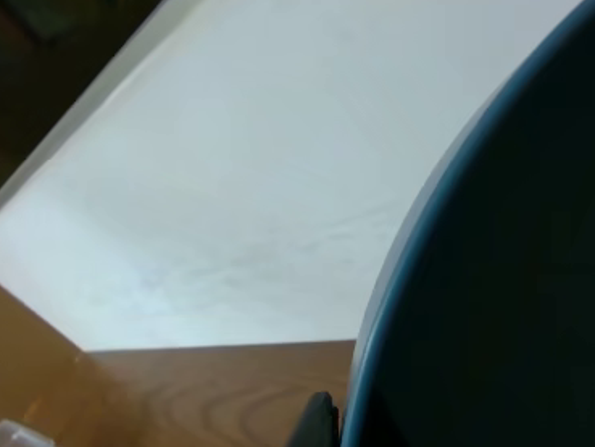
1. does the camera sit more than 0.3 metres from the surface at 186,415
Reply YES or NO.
YES.
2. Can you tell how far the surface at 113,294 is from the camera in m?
0.88
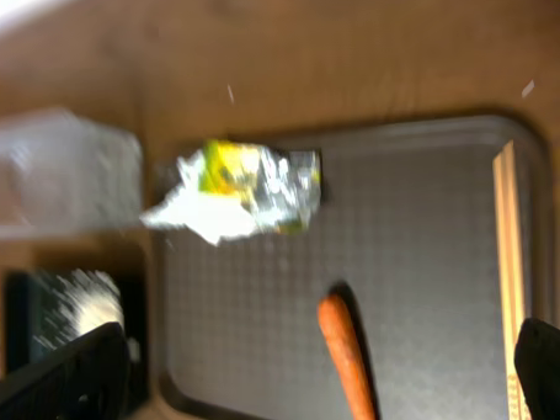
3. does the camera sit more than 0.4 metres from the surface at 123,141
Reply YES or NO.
YES.
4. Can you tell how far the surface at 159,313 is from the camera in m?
0.50
